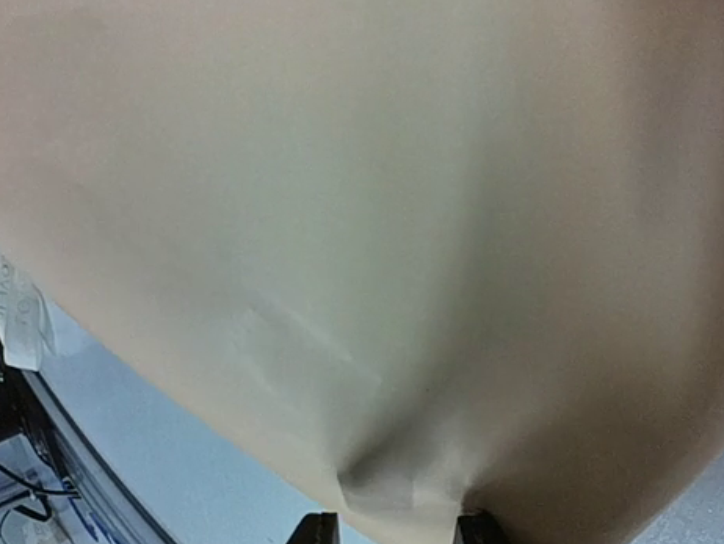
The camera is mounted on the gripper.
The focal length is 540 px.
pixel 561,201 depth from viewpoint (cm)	7.1
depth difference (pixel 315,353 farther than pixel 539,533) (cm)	2.1
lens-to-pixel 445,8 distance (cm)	7.2
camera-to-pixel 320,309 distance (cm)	10.5
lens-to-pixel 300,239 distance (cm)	10.3
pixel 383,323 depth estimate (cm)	9.6
